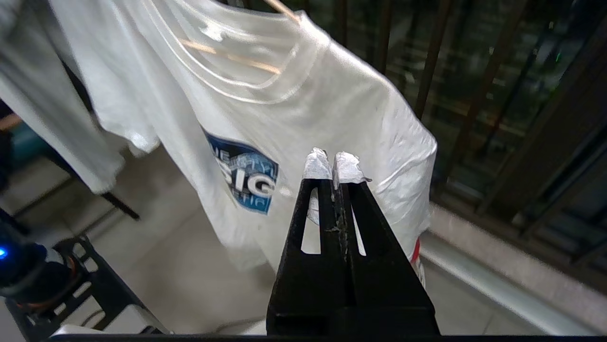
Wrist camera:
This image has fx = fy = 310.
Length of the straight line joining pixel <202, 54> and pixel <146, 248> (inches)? About 46.6 inches apart.
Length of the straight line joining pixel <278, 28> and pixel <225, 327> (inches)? About 40.9 inches apart.
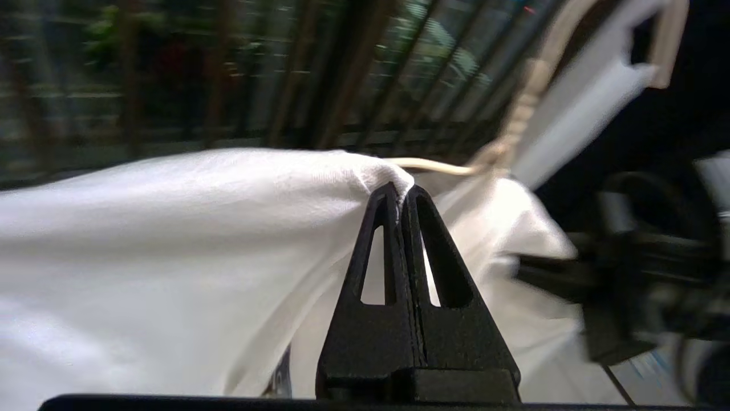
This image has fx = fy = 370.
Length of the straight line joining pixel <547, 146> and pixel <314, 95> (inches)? About 38.0 inches apart.
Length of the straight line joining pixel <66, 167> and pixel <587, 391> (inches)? About 64.2 inches apart.
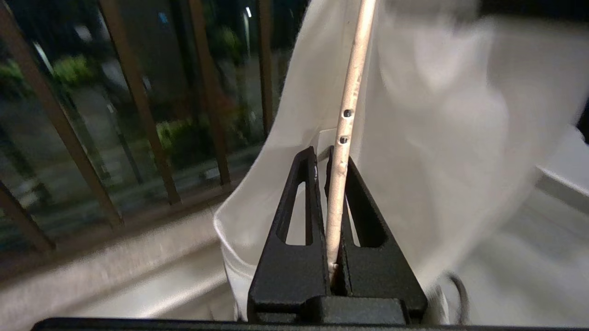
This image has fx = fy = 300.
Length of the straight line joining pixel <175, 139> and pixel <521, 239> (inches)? About 46.0 inches apart.
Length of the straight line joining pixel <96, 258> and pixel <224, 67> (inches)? About 19.3 inches apart.
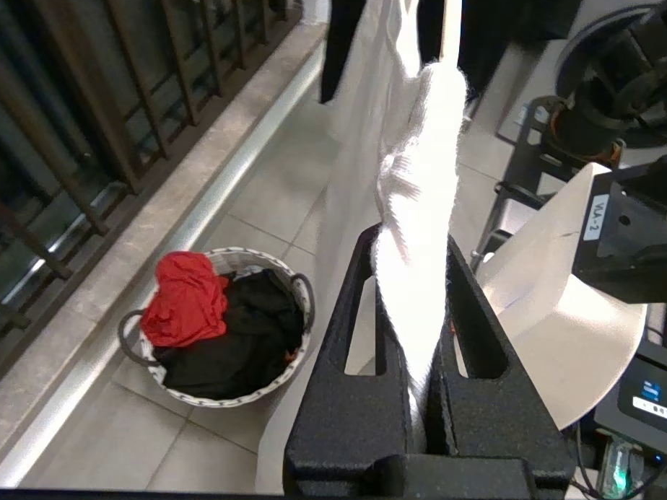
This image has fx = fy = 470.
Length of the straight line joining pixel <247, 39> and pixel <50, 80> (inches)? About 26.9 inches apart.
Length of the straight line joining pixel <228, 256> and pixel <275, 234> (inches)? About 16.7 inches apart.
